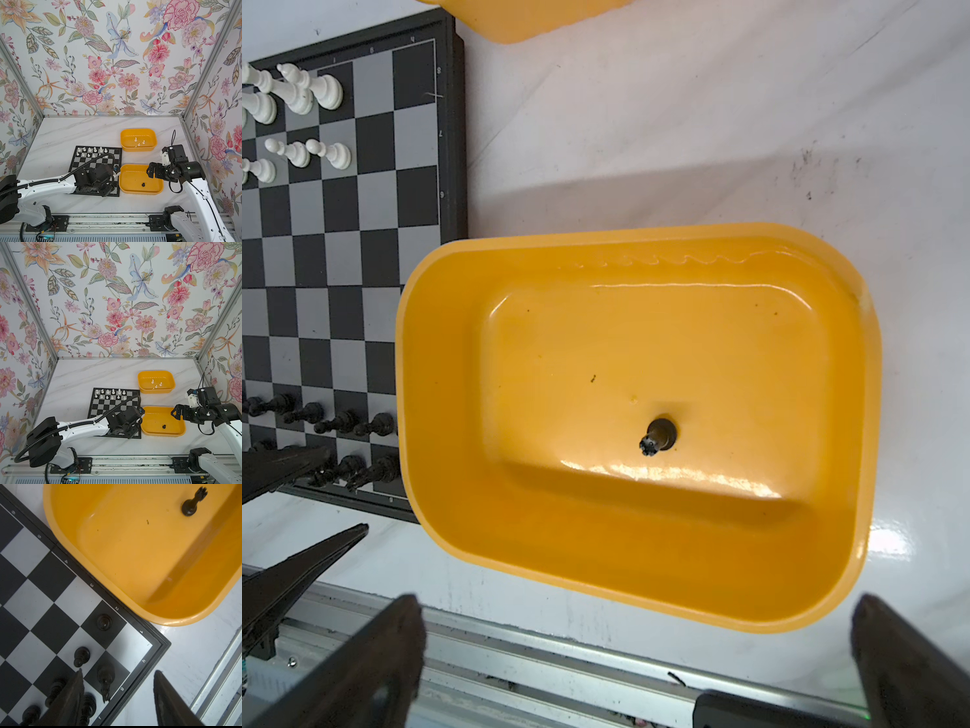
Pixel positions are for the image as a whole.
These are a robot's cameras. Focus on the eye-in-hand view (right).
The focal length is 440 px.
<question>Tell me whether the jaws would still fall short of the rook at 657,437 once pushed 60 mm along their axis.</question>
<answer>yes</answer>
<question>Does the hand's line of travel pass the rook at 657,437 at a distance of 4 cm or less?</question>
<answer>no</answer>
